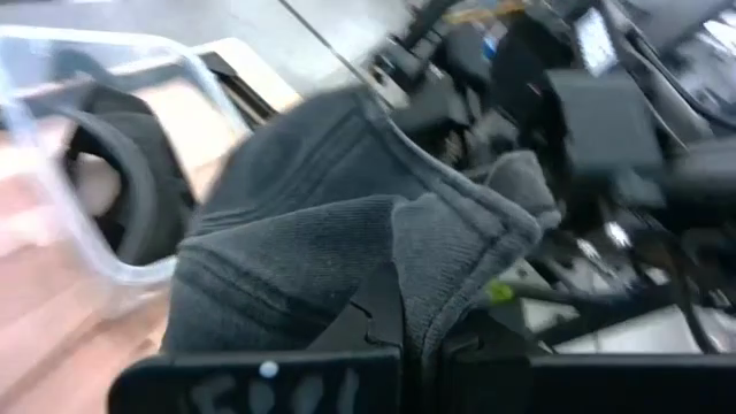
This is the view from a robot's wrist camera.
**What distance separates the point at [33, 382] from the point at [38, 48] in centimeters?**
39.0 cm

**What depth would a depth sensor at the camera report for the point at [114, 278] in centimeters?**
31.2 cm

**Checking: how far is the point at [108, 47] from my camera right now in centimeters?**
51.0 cm

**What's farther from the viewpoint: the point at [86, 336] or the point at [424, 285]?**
the point at [86, 336]

